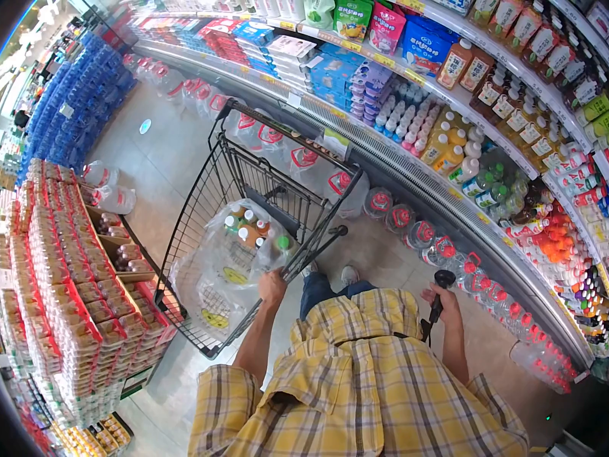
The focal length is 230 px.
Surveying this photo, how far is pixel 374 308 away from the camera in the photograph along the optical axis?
534mm

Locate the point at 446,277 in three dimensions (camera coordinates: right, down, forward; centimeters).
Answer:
(39.7, 14.1, 56.0)

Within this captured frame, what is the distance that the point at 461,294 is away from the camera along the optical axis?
121.6cm

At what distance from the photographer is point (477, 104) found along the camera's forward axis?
58.4 cm

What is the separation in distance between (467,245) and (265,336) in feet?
3.627

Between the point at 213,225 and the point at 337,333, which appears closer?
the point at 337,333

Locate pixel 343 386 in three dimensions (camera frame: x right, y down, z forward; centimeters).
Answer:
(4.8, 21.0, 25.5)

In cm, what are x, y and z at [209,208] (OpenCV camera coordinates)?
(-37.2, -7.7, 85.6)

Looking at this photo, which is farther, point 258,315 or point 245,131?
point 245,131

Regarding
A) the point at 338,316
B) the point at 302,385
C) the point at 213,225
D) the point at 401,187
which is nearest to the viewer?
the point at 302,385

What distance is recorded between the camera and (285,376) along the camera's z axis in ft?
0.982

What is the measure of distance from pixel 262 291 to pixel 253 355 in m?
0.226

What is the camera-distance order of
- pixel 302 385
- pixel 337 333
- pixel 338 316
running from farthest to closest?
pixel 338 316
pixel 337 333
pixel 302 385

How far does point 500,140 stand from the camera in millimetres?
597

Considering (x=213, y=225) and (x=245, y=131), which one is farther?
(x=245, y=131)

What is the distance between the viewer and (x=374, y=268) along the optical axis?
1364mm

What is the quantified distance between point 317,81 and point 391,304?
1.015 m

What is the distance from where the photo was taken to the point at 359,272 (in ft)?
4.459

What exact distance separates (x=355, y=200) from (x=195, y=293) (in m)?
0.947

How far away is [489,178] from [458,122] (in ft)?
0.997

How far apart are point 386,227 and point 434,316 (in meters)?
0.822

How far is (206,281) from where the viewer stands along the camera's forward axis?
105.0cm

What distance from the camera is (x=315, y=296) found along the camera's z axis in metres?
0.735
